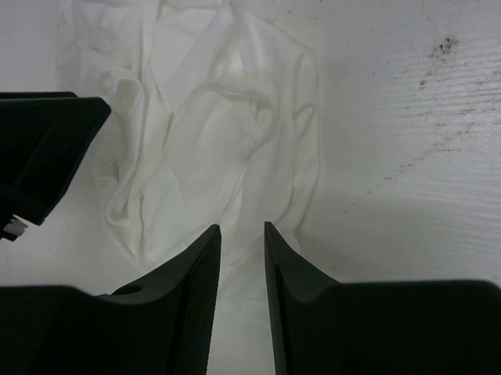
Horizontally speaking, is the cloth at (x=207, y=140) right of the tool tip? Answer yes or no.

no

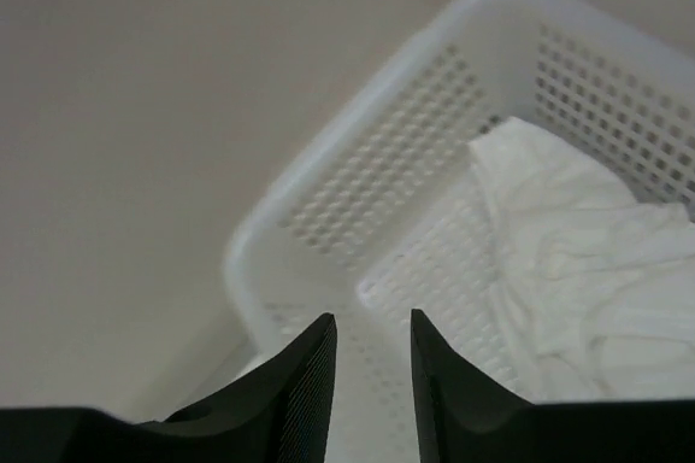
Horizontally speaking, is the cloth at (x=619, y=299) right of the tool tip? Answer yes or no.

yes

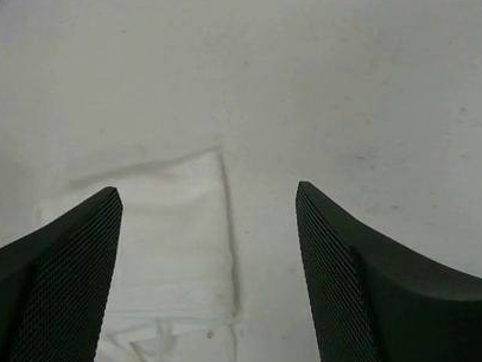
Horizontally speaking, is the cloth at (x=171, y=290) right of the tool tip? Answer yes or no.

no

